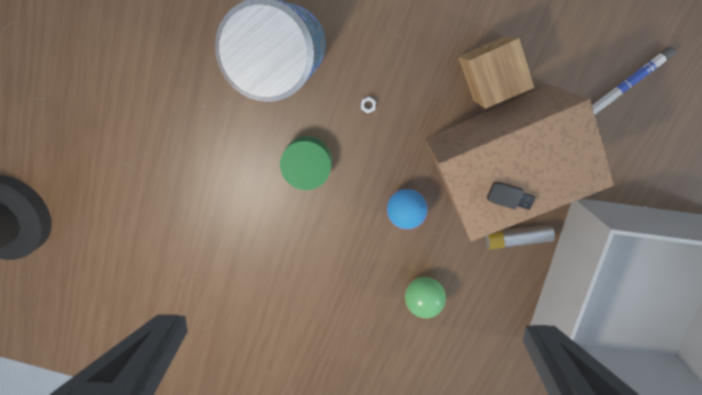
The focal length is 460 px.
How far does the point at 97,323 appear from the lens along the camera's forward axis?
20.95 inches

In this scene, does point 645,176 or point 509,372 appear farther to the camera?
point 509,372

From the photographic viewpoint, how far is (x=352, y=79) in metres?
0.42

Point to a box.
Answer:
(522,155)

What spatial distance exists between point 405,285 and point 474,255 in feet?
0.27

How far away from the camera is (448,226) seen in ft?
1.57

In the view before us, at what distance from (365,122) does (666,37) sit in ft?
0.91

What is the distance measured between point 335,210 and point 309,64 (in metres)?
0.20

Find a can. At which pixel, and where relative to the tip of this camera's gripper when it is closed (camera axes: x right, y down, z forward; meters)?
(269,48), offset (-0.055, -0.129, 0.193)

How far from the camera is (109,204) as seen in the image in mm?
477

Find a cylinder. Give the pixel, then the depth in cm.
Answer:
[306,162], 43.4 cm

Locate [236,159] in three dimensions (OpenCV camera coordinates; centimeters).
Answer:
(-11.5, -3.8, 45.6)

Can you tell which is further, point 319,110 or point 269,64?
point 319,110

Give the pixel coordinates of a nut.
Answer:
(372, 108)

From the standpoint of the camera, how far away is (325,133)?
0.45 meters

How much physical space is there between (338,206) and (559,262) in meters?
0.24

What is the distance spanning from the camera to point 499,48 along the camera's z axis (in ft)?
1.22

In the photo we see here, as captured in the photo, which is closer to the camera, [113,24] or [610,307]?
[113,24]

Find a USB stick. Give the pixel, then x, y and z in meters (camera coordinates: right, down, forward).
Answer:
(509, 196), at (0.128, 0.000, 0.369)

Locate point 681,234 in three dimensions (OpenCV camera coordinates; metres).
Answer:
(0.294, 0.033, 0.405)

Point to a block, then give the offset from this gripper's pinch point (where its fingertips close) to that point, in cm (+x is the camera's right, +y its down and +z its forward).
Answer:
[496, 71], offset (12.0, -13.5, 27.2)

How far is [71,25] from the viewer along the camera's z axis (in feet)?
1.35

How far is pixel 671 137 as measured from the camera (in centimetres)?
43.9
